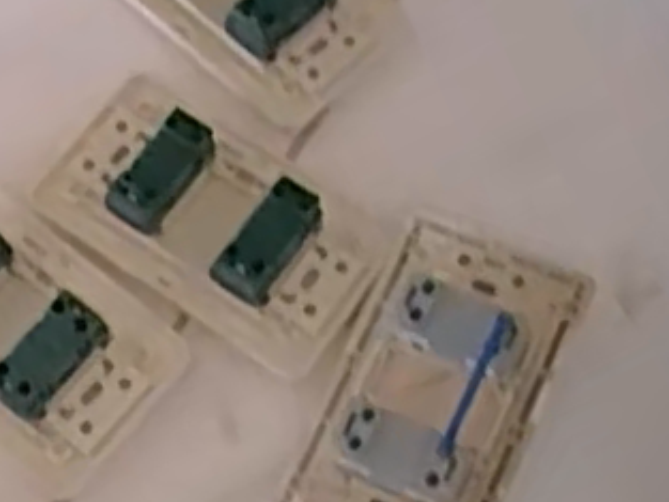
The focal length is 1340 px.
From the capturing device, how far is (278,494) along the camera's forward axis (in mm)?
461

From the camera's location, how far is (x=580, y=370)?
485mm

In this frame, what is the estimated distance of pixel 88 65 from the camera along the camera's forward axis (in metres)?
0.500

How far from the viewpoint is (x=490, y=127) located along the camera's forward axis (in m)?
0.501

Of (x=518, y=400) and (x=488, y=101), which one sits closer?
(x=518, y=400)

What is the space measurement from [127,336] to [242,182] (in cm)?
7.2

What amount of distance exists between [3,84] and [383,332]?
174 millimetres

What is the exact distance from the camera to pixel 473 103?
502 millimetres

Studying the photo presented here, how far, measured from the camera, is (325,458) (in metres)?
0.455

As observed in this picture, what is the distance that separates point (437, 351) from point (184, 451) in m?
0.093

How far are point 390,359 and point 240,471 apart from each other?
6.4 centimetres

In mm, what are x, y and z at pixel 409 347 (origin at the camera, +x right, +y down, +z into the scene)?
(25, 33, 459)

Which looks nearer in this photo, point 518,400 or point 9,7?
point 518,400

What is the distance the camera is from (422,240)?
476mm

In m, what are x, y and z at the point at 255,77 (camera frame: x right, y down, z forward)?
(-0.029, -0.064, 0.494)

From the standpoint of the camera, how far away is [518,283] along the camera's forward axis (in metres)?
0.468

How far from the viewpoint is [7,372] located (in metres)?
0.440

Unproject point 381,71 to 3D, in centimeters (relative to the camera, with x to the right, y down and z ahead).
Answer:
(1.7, -6.7, 50.3)

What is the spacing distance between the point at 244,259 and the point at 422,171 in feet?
0.271

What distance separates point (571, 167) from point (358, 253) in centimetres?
8.6
